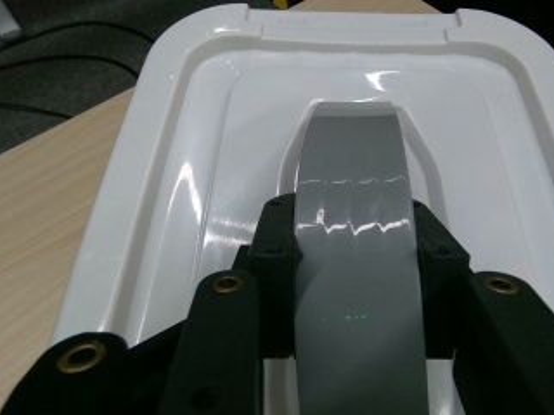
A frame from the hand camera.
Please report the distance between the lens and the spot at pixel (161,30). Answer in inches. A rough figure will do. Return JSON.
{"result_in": 57}
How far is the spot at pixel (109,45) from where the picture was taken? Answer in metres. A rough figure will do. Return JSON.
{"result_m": 1.41}
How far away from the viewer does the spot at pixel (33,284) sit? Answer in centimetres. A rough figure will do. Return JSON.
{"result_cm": 29}
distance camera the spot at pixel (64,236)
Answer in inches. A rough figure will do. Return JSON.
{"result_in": 12}
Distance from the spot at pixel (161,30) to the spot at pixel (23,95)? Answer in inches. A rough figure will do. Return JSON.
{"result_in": 21}
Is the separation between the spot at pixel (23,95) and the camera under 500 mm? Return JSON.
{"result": false}
